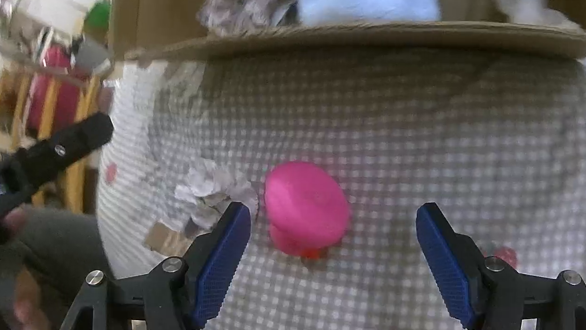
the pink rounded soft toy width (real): 1.8 in
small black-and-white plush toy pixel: No small black-and-white plush toy in view
